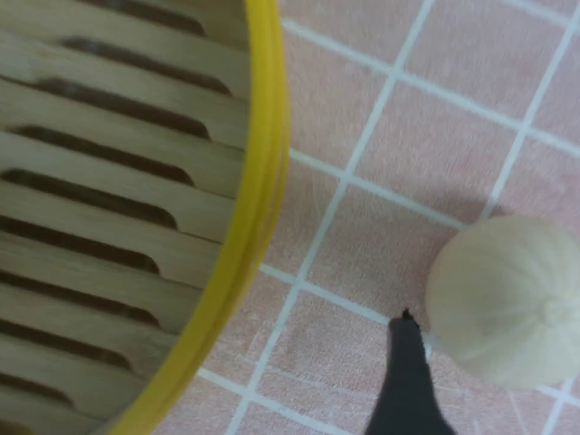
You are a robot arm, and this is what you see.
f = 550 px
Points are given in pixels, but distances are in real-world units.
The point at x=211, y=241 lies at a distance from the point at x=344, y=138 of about 6.7 centimeters.
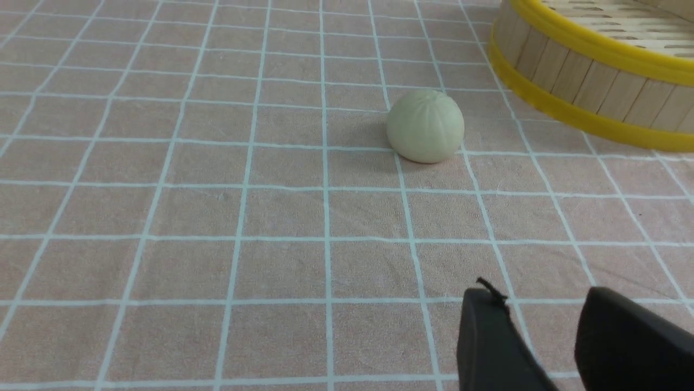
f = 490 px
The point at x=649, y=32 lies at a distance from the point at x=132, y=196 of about 43.5 centimeters.
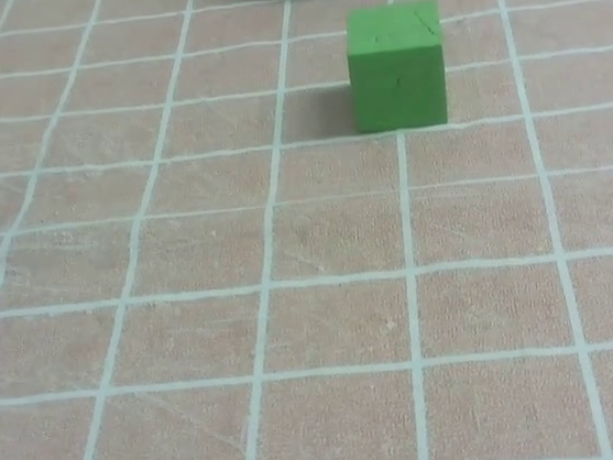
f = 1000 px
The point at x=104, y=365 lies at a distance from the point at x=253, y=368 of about 5.2 centimeters.
